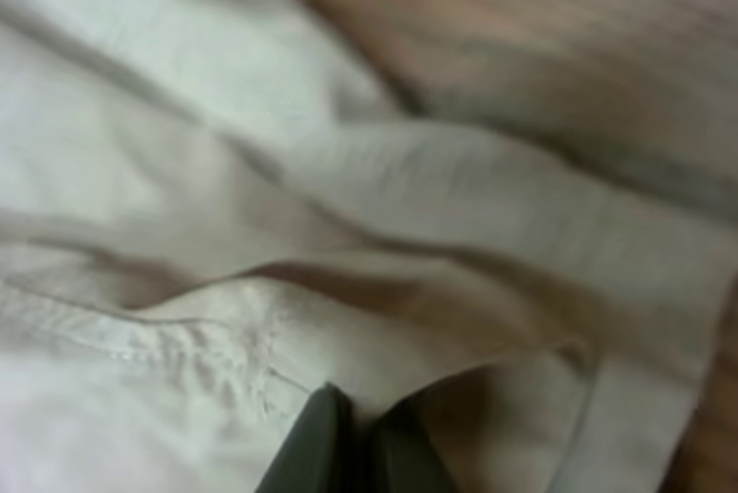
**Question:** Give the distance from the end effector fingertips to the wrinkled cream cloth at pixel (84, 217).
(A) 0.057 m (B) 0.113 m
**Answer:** (B) 0.113 m

